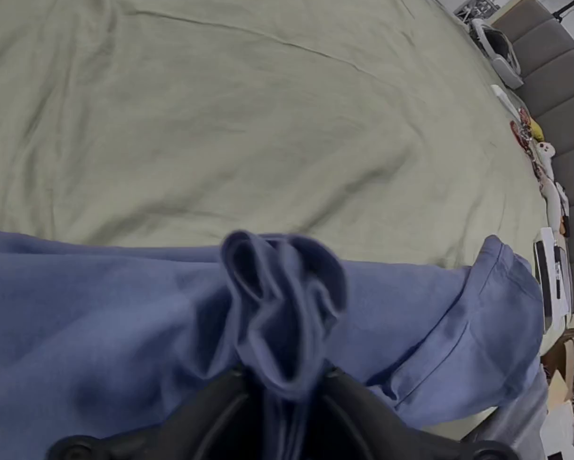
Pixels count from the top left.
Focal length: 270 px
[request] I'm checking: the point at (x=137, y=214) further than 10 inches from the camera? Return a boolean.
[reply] false
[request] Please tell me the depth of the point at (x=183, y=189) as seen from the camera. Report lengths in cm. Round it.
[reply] ~13 centimeters
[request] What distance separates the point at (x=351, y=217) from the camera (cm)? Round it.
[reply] ~17 centimeters
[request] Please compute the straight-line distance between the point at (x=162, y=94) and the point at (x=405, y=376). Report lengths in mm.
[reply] ~230 millimeters
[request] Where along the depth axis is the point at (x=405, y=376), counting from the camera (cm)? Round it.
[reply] ~14 centimeters
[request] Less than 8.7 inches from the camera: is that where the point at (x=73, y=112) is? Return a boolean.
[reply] true
